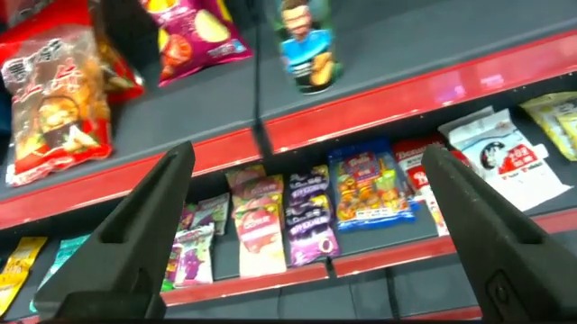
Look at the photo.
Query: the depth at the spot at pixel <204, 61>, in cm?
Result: The camera is 47.9 centimetres from the spot at pixel <204, 61>.
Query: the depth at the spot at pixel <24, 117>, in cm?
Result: The camera is 42.3 centimetres from the spot at pixel <24, 117>.
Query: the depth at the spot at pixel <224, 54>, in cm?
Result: The camera is 46.9 centimetres from the spot at pixel <224, 54>.
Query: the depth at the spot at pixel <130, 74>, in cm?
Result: The camera is 52.5 centimetres from the spot at pixel <130, 74>.
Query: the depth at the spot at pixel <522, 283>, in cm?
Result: The camera is 6.9 centimetres from the spot at pixel <522, 283>.
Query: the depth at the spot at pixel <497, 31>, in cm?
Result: The camera is 31.7 centimetres from the spot at pixel <497, 31>.
